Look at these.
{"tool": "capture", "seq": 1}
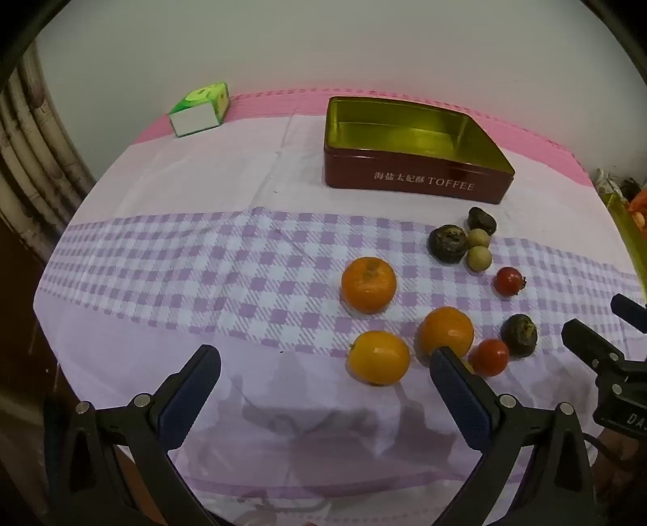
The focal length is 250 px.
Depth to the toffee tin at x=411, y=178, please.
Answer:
9.6 inches
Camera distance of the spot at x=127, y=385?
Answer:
6.2 inches
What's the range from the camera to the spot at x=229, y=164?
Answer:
12.0 inches
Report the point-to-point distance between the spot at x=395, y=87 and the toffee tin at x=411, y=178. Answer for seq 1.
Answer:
14.3 inches
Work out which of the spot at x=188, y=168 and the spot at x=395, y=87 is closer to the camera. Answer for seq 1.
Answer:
the spot at x=188, y=168
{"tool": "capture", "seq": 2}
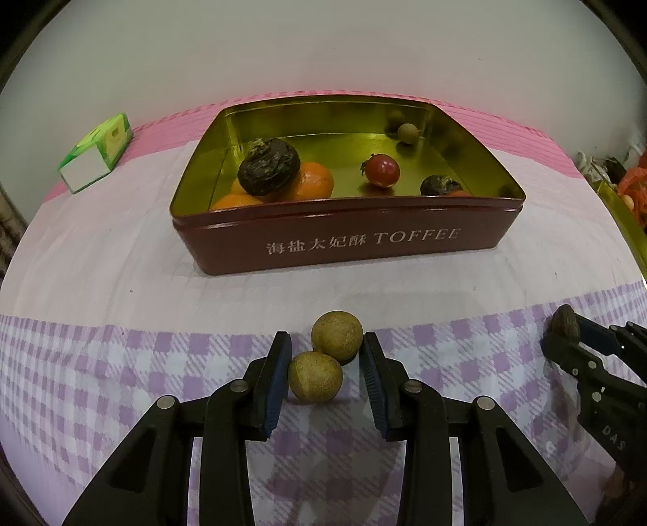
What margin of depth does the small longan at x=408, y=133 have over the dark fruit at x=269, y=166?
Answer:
4.2 inches
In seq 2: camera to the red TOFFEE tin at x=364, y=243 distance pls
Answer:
5.7 inches
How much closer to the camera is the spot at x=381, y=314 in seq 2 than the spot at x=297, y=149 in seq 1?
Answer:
6.8 inches
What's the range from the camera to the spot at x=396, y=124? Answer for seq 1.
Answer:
13.6 inches
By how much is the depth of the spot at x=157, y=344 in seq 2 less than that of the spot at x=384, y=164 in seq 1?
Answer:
4.3 inches
